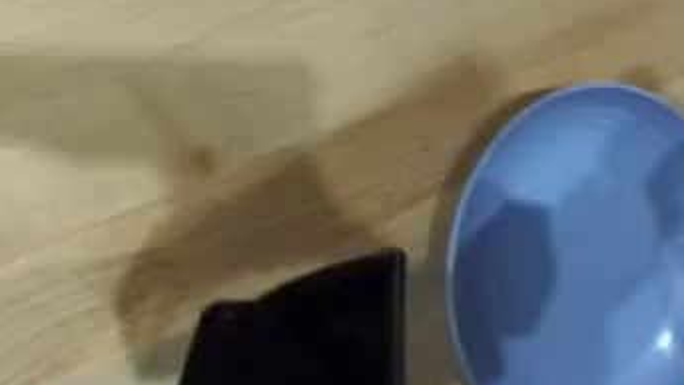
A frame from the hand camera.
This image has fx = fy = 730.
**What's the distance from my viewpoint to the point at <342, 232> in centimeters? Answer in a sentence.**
The point at <342, 232> sits about 30.6 centimeters away.

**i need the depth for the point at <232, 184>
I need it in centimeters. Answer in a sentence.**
I'd say 29.0 centimeters.

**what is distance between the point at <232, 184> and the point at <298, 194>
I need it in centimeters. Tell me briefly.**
About 2.7 centimeters apart.

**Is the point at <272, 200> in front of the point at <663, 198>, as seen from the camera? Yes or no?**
yes

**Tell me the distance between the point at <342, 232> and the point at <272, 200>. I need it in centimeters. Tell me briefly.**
Looks like 3.3 centimeters.

